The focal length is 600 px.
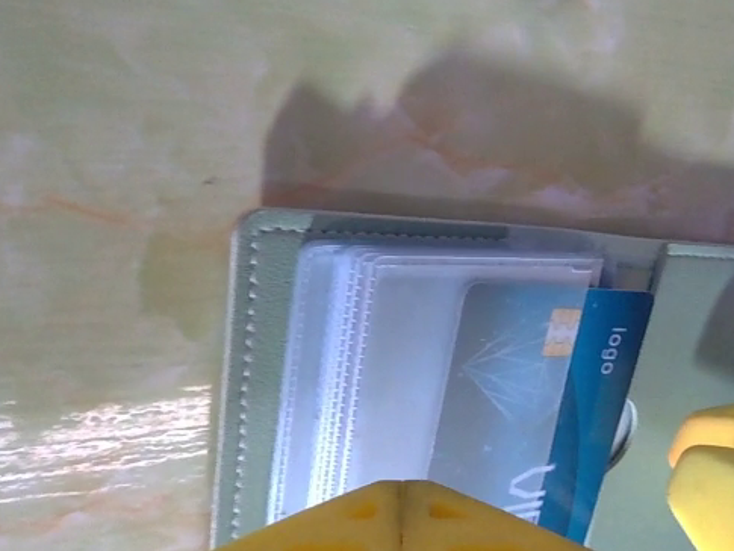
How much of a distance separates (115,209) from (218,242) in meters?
0.018

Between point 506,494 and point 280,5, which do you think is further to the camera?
point 506,494

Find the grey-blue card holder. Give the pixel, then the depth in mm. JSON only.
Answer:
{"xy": [245, 365], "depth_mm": 116}

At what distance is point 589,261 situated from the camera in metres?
0.127

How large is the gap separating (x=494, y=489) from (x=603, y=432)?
0.103 ft

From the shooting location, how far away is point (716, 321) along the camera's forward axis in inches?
6.14

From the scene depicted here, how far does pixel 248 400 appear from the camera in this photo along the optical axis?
0.118m

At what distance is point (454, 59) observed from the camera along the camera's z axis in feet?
0.380

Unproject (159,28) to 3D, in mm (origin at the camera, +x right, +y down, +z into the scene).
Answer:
(-33, -39, 97)

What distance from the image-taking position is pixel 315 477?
0.387 feet

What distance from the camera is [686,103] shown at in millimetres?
140

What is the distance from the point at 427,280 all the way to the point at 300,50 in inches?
1.84

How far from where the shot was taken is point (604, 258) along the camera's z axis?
5.37 inches

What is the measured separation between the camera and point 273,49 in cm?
10.4

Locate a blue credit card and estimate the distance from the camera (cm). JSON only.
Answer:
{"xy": [589, 382], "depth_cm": 13.4}

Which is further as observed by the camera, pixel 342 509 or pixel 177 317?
pixel 177 317

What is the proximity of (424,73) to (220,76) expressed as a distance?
0.038 metres

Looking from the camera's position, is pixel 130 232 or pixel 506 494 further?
pixel 506 494

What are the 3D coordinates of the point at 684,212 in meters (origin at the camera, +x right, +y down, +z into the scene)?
(0.082, -0.016, 0.149)
